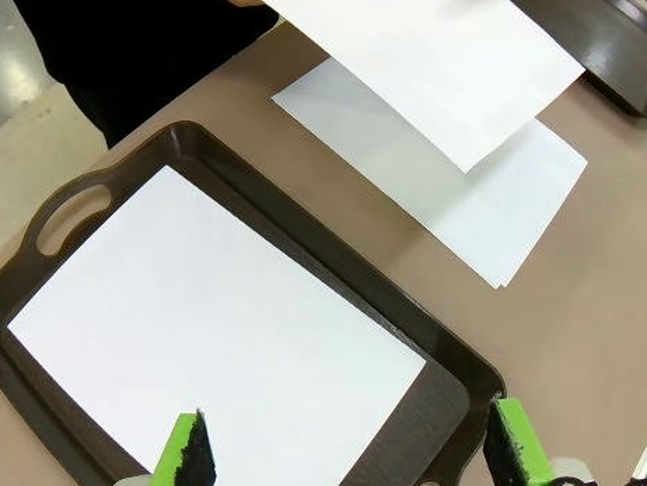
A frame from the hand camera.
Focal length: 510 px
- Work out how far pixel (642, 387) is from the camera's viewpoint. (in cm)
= 42.9
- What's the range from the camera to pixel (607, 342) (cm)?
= 44.5
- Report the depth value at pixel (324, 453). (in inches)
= 14.6
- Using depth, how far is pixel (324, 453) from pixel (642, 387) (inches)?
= 13.0
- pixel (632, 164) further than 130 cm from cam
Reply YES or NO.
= NO
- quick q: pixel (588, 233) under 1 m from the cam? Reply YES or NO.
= YES
